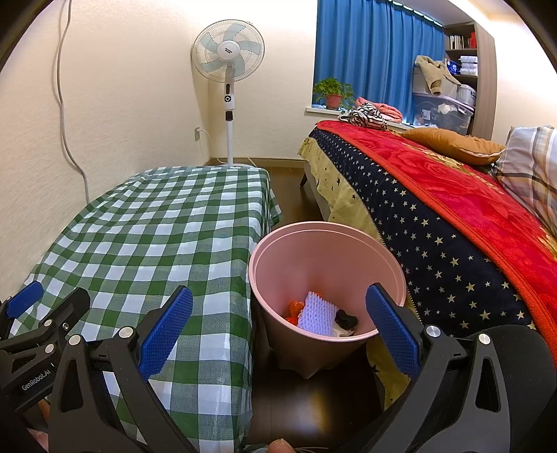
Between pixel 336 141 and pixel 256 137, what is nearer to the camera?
pixel 336 141

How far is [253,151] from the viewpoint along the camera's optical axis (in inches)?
62.92

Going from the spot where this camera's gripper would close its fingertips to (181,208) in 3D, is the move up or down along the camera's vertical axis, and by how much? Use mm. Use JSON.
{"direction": "up", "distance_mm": 82}

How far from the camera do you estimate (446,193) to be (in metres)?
0.265

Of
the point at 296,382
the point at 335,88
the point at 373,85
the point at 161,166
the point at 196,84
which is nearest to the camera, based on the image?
the point at 296,382

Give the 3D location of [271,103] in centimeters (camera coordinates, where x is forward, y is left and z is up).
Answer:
(139.2, 4.6, 92.7)

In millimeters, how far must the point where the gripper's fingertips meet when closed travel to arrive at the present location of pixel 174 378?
153

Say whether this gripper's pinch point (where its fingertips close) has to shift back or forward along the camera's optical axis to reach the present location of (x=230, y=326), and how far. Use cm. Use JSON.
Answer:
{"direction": "forward", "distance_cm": 8.2}

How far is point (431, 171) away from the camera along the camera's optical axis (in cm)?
33.8

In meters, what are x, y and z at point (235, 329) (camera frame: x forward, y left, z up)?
(0.211, 0.046, -0.109)

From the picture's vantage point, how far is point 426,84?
4.708 feet

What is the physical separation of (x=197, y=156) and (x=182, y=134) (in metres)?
0.295

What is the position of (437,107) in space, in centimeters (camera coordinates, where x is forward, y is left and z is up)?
(144.9, -162.4, 123.4)

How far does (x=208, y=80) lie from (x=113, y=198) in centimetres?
132.6

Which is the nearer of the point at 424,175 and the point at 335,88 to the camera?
the point at 424,175

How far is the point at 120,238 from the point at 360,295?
497 millimetres

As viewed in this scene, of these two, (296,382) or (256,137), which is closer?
(296,382)

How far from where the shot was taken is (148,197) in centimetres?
48.1

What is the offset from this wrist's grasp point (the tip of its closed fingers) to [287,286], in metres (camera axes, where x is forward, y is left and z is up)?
(0.324, -0.019, -0.089)

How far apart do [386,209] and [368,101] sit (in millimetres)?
1926

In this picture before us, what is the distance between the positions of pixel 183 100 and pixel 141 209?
0.882 meters

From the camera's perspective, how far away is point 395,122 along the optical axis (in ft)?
4.733

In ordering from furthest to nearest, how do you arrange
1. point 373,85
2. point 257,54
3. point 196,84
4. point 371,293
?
1. point 373,85
2. point 196,84
3. point 257,54
4. point 371,293

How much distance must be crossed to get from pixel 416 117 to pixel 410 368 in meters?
2.736

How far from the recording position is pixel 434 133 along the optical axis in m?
0.649

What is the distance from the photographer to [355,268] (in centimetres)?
41.1

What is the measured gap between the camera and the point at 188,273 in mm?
279
